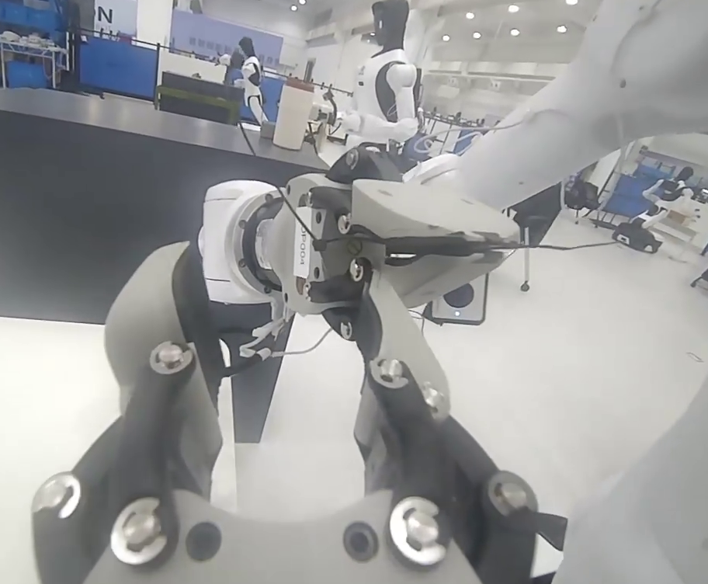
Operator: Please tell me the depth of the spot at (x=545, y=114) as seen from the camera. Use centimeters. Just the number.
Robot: 37.2
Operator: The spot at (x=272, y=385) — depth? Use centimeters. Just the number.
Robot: 108.5
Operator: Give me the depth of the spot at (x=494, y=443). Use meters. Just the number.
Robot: 1.682
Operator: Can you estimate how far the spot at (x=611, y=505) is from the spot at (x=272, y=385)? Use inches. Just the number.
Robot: 33.7
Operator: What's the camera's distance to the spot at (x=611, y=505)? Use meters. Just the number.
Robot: 0.383
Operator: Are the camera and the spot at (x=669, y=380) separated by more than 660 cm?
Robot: nope
